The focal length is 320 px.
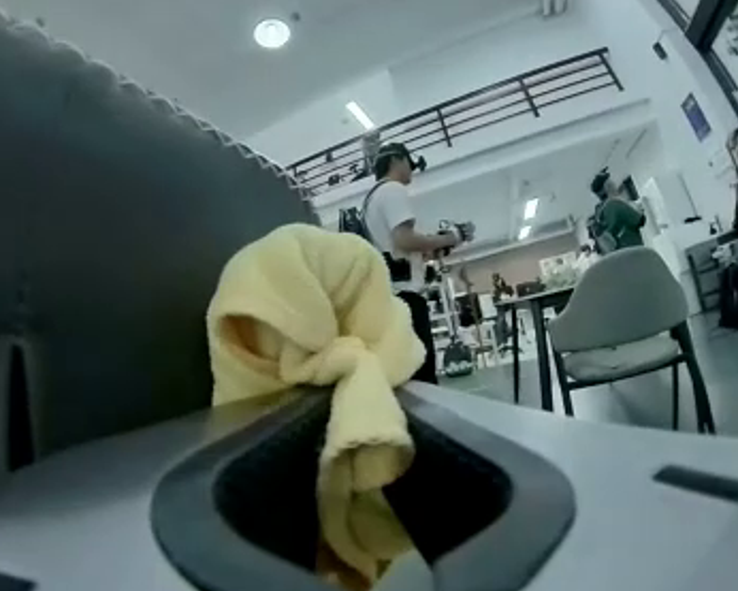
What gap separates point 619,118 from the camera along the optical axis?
3161 mm

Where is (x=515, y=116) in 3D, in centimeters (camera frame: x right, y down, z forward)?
(215.1, -248.9, 394.3)

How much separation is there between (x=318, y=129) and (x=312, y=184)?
263.6 cm

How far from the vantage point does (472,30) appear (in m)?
4.00

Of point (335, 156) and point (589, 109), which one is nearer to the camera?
point (589, 109)

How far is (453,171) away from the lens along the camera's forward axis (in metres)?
4.14

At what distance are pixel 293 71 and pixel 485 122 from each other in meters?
3.86

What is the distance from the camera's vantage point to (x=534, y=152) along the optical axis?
145.09 inches

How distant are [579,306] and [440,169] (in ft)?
12.16

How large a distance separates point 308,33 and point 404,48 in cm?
181.1

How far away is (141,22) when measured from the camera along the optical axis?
339.9cm

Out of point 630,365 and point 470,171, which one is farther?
point 470,171

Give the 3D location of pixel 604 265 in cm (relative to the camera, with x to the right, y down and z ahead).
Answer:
(73.0, -6.5, 88.3)

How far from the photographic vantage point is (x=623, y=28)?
8.405 ft

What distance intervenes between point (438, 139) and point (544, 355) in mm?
4175

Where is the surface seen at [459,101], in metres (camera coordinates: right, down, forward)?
(1.428, -2.897, 4.232)

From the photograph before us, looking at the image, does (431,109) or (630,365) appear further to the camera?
(431,109)

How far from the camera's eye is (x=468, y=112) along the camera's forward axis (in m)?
4.25

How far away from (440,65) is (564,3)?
2.30 meters

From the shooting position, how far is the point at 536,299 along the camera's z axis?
4.096 feet

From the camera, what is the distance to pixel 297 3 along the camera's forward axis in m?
3.86
